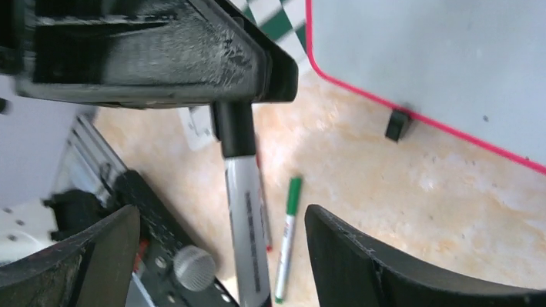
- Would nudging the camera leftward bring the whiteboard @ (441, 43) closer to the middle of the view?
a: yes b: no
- b
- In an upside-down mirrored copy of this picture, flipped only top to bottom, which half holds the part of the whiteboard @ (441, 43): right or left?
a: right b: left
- a
